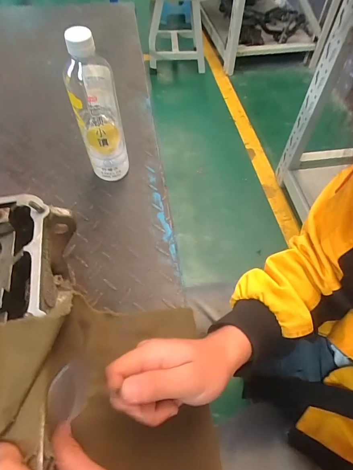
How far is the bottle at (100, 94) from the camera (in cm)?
42.9
